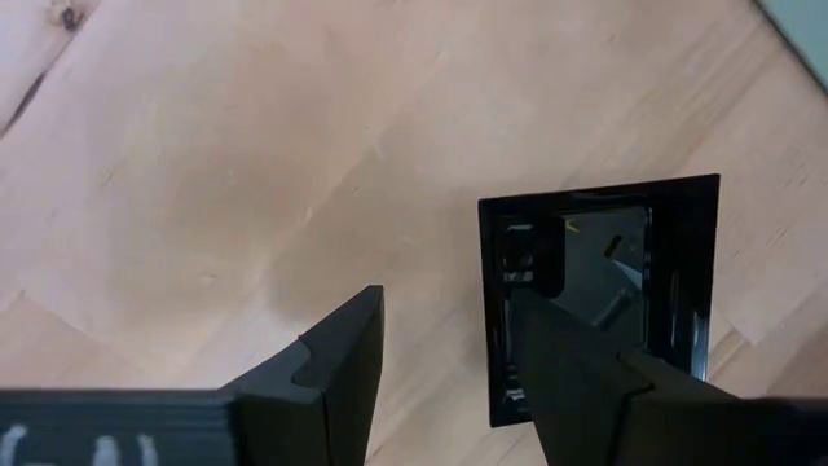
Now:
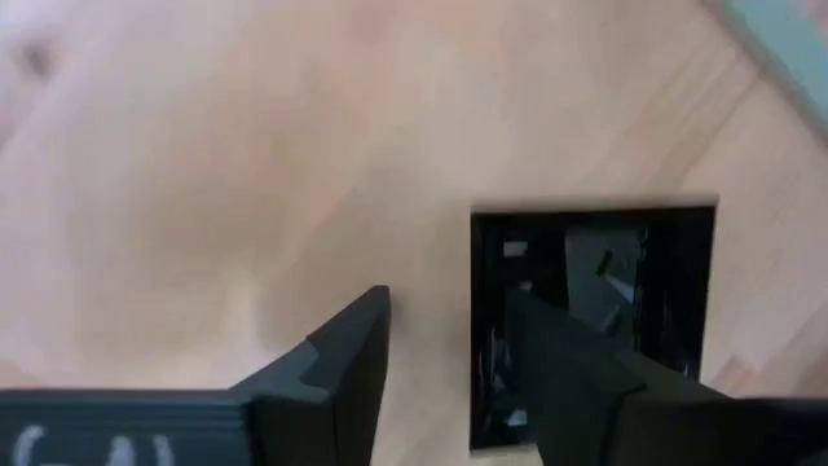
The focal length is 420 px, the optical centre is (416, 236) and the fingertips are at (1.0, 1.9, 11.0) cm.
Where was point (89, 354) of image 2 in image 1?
[122, 312]
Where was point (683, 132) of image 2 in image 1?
[693, 109]
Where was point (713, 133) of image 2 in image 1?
[726, 108]
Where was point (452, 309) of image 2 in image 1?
[461, 287]
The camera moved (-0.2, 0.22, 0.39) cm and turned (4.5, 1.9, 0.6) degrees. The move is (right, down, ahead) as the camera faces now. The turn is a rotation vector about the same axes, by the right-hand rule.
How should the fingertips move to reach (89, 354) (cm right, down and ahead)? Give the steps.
Same point in image 1: (122, 312)
Lens distortion: small
With the camera's turn undone = (122, 312) rotated by (-4.5, -1.9, -0.6) degrees = (96, 352)
Disparity in x = 96 - 89 = 7 px, too small to triangulate
Estimated depth ≈ 10.2 cm
Right of the camera ≈ -8.1 cm
Down from the camera ≈ 2.9 cm
Offset = (right, down, depth) - fingertips = (-8.1, 2.9, 10.2) - (1.0, 1.9, 11.0) = (-9.1, 1.0, -0.8) cm
Would the fingertips close on that exact spot? no
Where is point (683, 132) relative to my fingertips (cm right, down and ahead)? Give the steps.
Same point in image 1: (693, 109)
Lens distortion: small
With the camera's turn undone = (693, 109) rotated by (-4.5, -1.9, -0.6) degrees = (667, 144)
Disparity in x = 667 - 683 = -16 px
Pixels from centre = 667 - 416 = 251 px
Depth = (focal length · move right - pixels from centre · move ahead) / disparity = (420 · (-0.2) - 251 · 0.39) / (-16) = (-84 - 97.89) / (-16) = -181.89 / (-16) = 11.4 cm
Right of the camera = (x - centre x) · depth / focal length = (683 - 416) · 11.4 / 420 = 7.2 cm
Down from the camera = (y - centre y) · depth / focal length = (132 - 236) · 11.4 / 420 = -2.8 cm
Offset = (right, down, depth) - fingertips = (7.2, -2.8, 11.4) - (1.0, 1.9, 11.0) = (6.2, -4.7, 0.4) cm
Would the fingertips close on that exact spot? no
